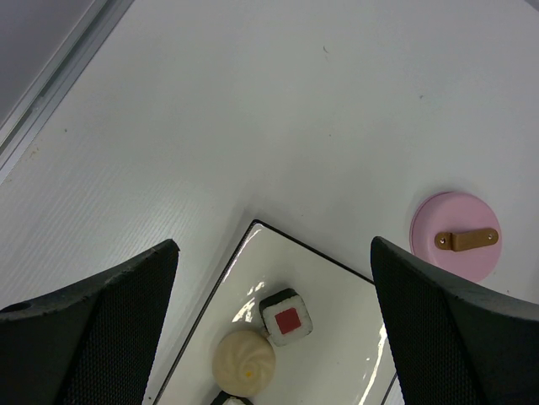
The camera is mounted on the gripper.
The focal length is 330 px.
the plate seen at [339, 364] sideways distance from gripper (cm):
right by 7.0
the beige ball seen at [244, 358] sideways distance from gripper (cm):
left by 2.5
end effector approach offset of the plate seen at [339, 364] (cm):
0.9
